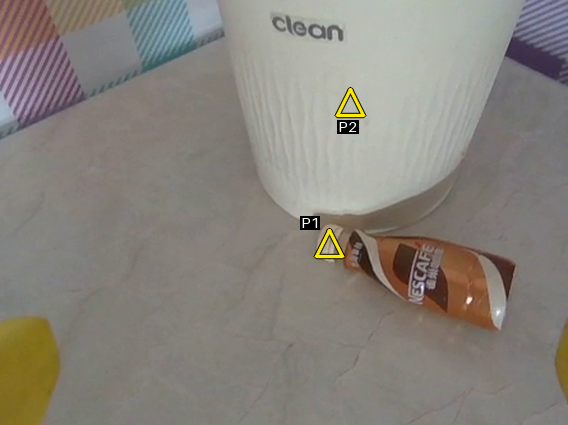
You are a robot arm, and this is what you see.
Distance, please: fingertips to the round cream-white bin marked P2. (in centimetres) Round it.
Approximately 27 centimetres
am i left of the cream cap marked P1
Yep
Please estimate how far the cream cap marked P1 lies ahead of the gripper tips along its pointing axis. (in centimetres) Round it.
Approximately 30 centimetres
